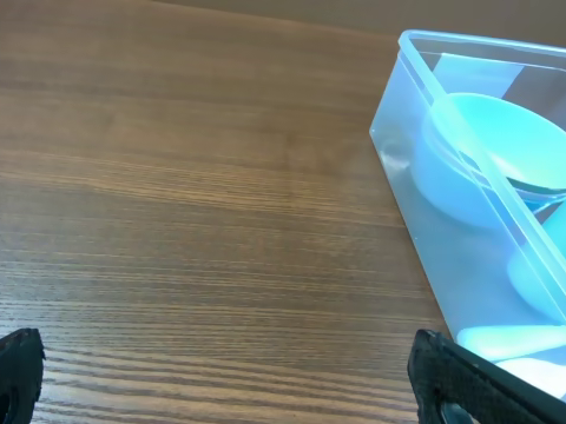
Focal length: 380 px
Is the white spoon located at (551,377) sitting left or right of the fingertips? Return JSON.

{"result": "right"}

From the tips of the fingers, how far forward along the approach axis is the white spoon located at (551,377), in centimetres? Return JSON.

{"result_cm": 4.6}

